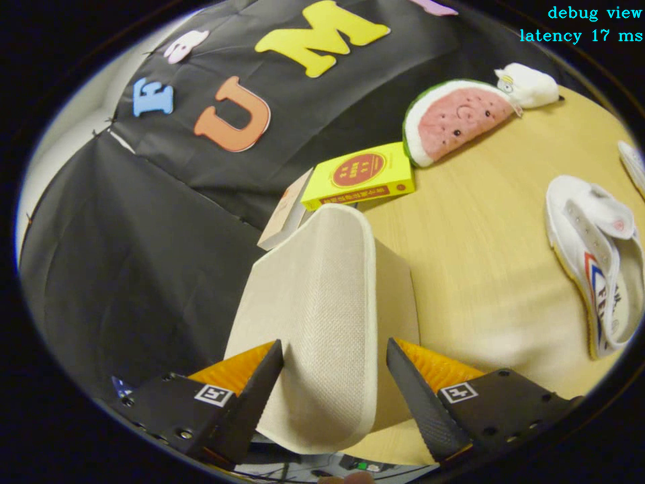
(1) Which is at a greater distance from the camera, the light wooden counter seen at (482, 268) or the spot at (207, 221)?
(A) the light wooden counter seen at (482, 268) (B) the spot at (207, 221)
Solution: B
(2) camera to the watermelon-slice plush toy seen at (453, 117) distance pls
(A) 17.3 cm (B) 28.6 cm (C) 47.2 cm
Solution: B
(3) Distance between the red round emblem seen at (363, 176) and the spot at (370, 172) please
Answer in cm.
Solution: 2.0 cm.
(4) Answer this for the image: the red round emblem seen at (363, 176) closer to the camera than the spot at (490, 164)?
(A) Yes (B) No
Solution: B
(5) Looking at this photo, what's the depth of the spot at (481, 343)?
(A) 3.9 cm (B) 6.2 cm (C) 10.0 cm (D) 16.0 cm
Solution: D
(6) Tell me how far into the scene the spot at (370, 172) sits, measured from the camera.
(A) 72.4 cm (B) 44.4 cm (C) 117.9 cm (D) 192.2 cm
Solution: B
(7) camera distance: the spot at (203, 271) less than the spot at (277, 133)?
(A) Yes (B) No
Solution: B
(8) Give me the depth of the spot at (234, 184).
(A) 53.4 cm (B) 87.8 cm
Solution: B
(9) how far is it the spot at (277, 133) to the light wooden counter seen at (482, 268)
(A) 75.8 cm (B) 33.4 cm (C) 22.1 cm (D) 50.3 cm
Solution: A
